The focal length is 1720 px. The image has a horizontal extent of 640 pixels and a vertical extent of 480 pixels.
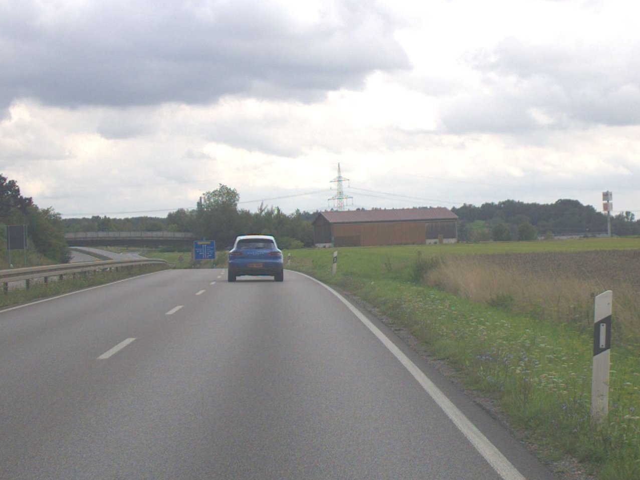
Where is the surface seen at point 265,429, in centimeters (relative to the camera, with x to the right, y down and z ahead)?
(-42, 143, 1301)

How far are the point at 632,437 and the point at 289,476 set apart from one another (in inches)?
94.0

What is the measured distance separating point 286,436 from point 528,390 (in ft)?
11.3

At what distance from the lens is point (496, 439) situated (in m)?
12.4

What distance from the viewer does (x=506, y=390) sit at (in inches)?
635

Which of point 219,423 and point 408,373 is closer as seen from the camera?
point 219,423

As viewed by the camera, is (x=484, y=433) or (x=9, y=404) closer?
(x=484, y=433)

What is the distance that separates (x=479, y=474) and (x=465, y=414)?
11.4 ft

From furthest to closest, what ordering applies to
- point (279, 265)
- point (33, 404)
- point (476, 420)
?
1. point (279, 265)
2. point (33, 404)
3. point (476, 420)

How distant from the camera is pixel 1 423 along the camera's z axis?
44.4ft

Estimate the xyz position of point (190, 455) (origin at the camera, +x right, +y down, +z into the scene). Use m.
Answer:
(-0.88, 1.45, 11.60)

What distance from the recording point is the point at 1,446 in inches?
477

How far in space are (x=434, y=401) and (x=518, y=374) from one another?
5.98 ft

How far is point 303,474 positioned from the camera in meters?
10.7

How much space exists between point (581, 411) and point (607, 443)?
1.44m

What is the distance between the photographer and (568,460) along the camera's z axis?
37.3ft

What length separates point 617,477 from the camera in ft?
33.3

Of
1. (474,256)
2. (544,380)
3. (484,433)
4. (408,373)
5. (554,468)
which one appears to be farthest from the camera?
(474,256)

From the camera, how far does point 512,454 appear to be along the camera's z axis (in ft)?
38.1

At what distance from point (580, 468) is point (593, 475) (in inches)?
7.0

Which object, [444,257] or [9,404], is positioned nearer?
[9,404]

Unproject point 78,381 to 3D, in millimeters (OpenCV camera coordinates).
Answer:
(-2432, 1421, 17314)

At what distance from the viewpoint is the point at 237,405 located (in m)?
14.8
